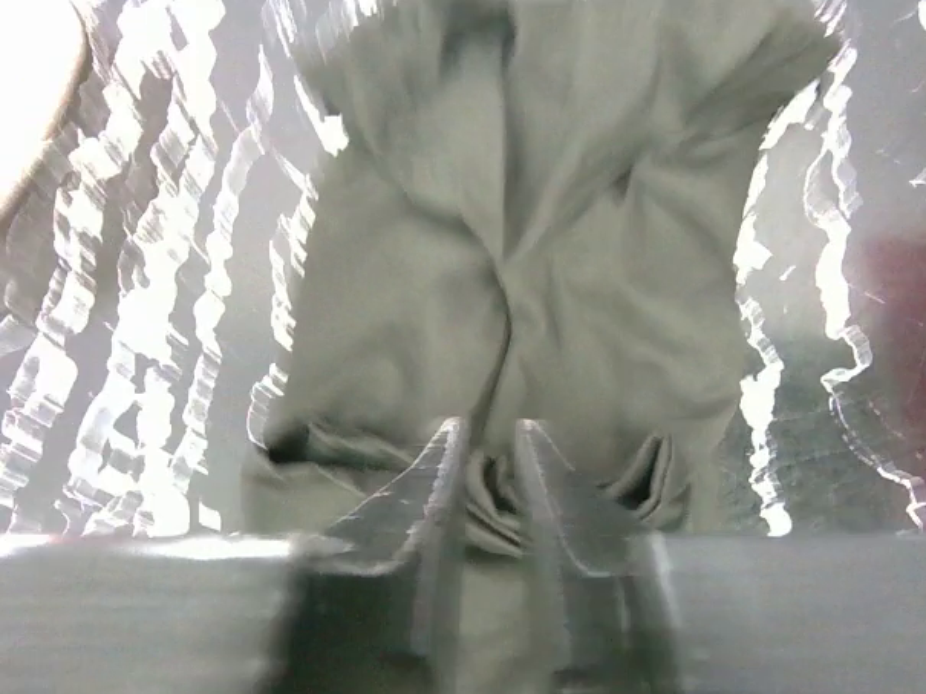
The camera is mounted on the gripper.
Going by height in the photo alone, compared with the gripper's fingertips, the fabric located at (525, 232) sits higher.
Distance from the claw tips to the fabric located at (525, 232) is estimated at 18.6 cm.
